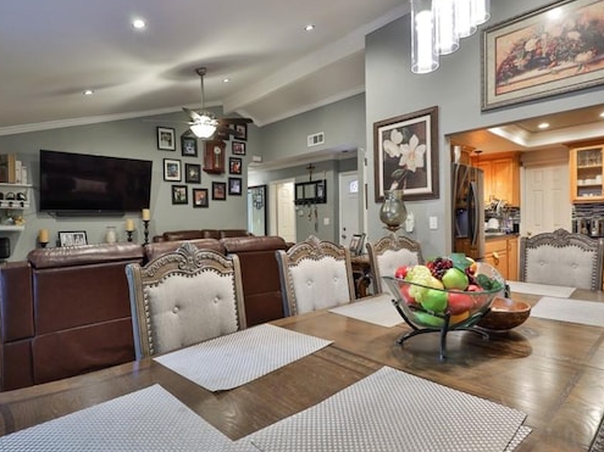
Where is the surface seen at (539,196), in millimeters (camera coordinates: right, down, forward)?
(3709, -455, 5705)

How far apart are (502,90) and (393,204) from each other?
128cm

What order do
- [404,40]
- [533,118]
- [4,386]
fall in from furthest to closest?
1. [404,40]
2. [533,118]
3. [4,386]

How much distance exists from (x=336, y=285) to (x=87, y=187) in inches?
198

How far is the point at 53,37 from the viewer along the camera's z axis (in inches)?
111

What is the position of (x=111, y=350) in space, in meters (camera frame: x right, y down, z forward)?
(-1.35, 0.88, 2.54)

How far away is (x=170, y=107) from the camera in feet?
20.7

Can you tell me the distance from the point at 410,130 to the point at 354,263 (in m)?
1.45

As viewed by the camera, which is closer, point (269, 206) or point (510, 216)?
point (510, 216)

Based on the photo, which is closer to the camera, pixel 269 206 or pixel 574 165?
pixel 574 165

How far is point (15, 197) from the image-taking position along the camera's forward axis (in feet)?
16.2

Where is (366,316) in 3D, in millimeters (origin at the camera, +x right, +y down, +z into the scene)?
(277, 389, 1561)

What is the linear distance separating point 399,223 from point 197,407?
2.96 m

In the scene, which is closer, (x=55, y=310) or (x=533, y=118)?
(x=55, y=310)

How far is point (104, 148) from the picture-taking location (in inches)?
227

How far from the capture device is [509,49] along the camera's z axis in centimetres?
294

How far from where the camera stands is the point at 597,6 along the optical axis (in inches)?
98.7

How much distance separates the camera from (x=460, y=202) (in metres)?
3.60

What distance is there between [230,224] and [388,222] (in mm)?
4190

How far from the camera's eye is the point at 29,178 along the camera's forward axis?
5.16 m

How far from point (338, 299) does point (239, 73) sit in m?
4.24

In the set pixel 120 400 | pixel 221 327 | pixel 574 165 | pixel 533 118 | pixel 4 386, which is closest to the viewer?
pixel 120 400

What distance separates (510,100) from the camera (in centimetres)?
293
